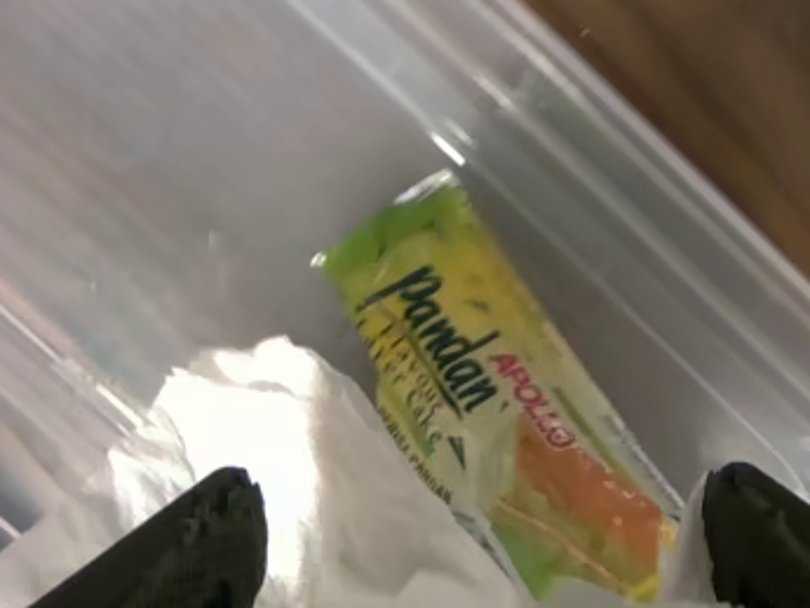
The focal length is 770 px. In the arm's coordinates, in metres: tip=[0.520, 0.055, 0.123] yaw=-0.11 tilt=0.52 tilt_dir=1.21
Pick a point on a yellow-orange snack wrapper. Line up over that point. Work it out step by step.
Yellow-orange snack wrapper: at (508, 409)
Spot straight below the gripper: (418, 393)
Offset right in the picture ≈ 0.020 m
Offset up in the picture ≈ -0.003 m
Picture right, in the arm's axes = (cos(yaw), sin(yaw)) = (cos(-0.11), sin(-0.11)) = (0.994, -0.110)
Picture up, in the arm's axes = (-sin(yaw), cos(yaw)) = (0.110, 0.994)
Move = offset right · picture right + offset up · picture up = 0.020 · (0.994, -0.110) + (-0.003) · (0.110, 0.994) = (0.020, -0.005) m
Target = tip + move = (0.520, 0.055) + (0.020, -0.005) = (0.540, 0.050) m
Distance to move = √(0.020² + (-0.005)²) = 0.021 m
Lined up to begin with (within 0.02 m)? 0.021 ≥ 0.02, so no
